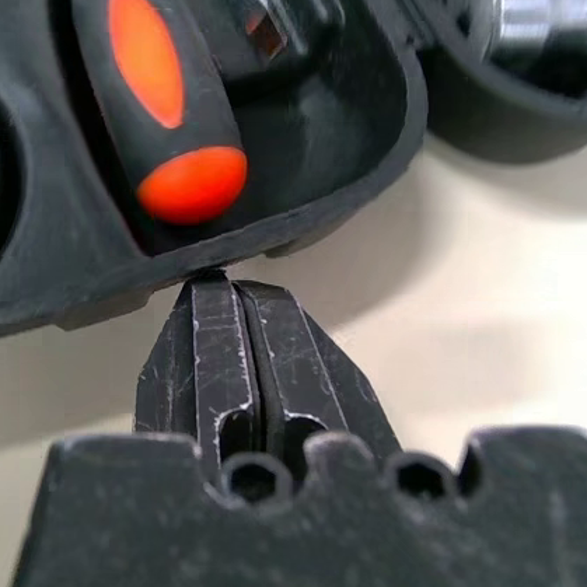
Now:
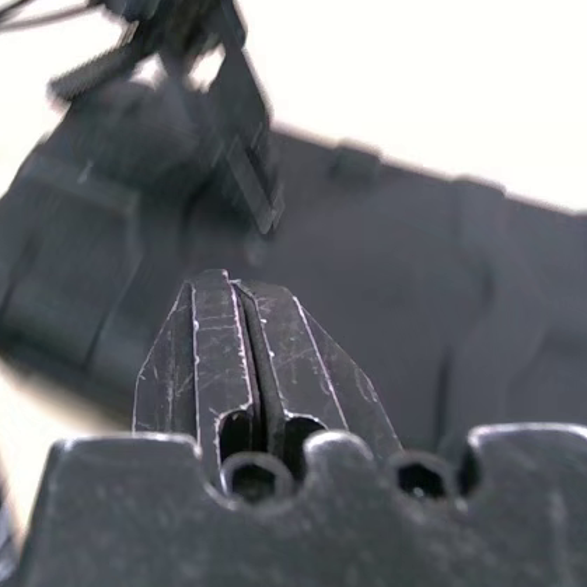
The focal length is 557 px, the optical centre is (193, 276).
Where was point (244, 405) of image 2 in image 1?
on the gripper
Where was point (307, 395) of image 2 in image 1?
on the gripper
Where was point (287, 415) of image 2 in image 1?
on the gripper
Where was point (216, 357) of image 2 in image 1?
on the gripper
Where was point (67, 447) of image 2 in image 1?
on the gripper
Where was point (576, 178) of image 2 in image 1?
out of view
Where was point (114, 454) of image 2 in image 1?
on the gripper
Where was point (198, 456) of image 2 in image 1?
on the gripper
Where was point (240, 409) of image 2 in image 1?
on the gripper
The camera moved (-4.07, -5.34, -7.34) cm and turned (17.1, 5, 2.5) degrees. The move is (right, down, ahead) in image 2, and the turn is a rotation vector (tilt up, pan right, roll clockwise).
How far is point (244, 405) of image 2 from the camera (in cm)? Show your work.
Match in image 1: it moves with the camera, so can't triangulate
Depth by eye ≈ 6.3 cm
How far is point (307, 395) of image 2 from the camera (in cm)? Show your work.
Match in image 1: it moves with the camera, so can't triangulate
Depth by eye ≈ 6.5 cm
